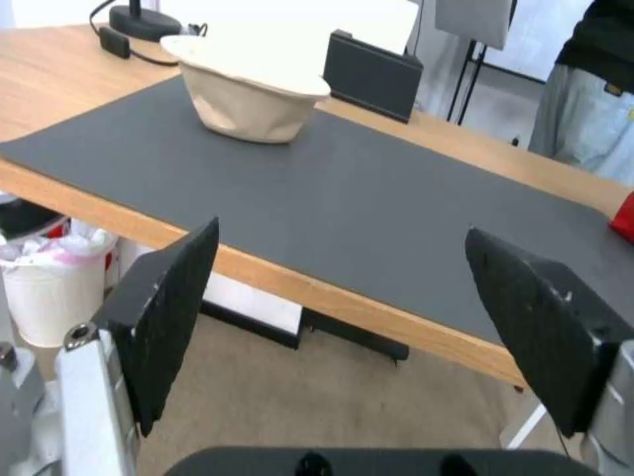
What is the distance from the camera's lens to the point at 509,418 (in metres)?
1.285

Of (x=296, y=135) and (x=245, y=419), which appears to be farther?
(x=245, y=419)

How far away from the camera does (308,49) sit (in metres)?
0.833

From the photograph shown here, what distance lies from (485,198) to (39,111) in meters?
0.591

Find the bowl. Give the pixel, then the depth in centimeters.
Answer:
[248,85], 36.7 centimeters

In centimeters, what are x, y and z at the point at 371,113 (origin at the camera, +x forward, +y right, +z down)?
(69.3, 11.9, -20.8)

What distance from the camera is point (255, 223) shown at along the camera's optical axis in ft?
1.032

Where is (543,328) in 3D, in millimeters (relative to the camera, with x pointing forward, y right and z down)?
(88, 63, 18)

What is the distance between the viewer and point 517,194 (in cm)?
54.8

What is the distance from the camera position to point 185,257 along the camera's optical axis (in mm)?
103

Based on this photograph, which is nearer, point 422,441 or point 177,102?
point 177,102

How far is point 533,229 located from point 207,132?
46.7 centimetres

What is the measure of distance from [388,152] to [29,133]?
1.522ft

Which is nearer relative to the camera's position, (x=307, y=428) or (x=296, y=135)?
(x=296, y=135)

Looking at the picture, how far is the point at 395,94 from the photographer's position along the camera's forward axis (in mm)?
682

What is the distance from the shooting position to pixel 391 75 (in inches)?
26.37

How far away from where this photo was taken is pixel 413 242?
1.176ft
